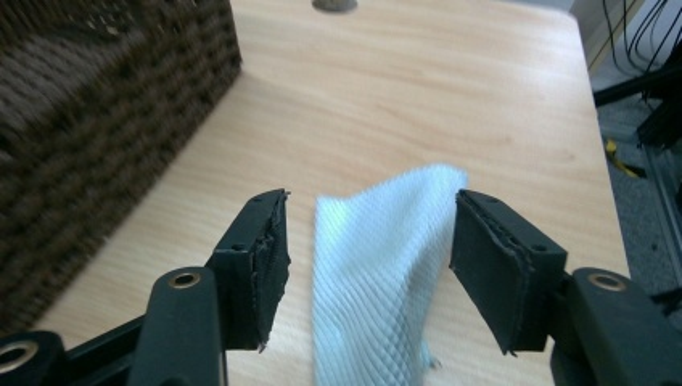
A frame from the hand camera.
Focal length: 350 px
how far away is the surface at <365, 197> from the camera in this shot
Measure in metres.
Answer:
approximately 0.190 metres
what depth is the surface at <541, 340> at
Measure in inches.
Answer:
approximately 2.8 inches
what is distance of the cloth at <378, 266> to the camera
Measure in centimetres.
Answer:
approximately 15.1 centimetres
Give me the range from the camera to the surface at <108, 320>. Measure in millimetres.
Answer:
approximately 161 millimetres
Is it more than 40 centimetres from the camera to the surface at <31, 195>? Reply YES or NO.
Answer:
NO
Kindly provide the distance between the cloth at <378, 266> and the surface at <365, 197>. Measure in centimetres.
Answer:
approximately 4.9 centimetres
